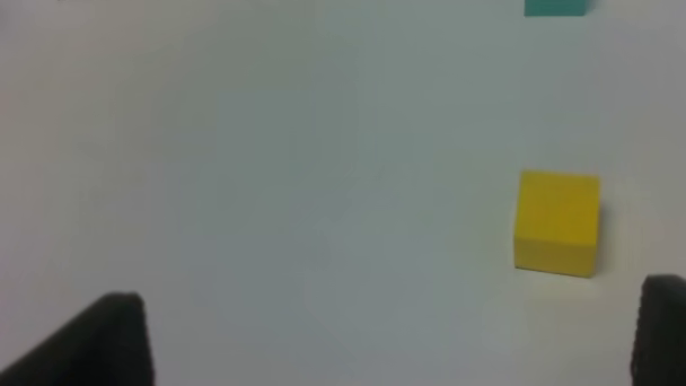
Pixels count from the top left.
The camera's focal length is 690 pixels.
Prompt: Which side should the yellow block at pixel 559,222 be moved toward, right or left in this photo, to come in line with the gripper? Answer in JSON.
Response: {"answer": "left"}

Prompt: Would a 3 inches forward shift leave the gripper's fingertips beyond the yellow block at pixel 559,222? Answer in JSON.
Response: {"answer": false}

